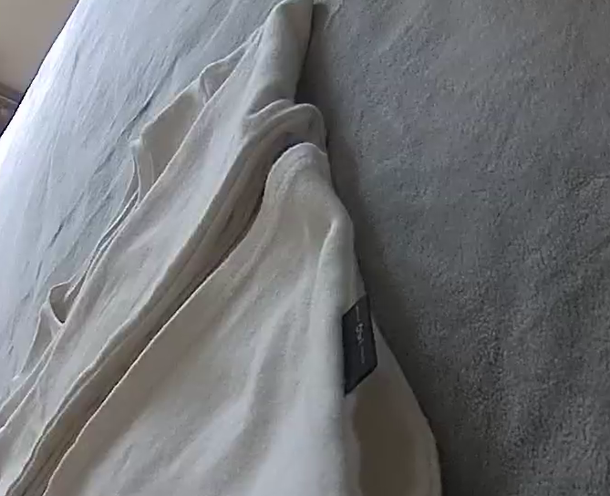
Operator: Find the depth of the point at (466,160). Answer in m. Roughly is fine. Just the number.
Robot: 0.19
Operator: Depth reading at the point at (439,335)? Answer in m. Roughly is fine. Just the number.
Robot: 0.17
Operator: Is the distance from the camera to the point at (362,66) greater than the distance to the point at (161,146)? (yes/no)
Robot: no
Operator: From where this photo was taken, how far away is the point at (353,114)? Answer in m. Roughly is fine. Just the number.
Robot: 0.25
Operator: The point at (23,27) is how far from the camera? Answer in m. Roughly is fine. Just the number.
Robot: 2.48
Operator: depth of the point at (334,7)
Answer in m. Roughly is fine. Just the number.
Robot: 0.31
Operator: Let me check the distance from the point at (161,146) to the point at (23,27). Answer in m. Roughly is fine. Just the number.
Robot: 2.48
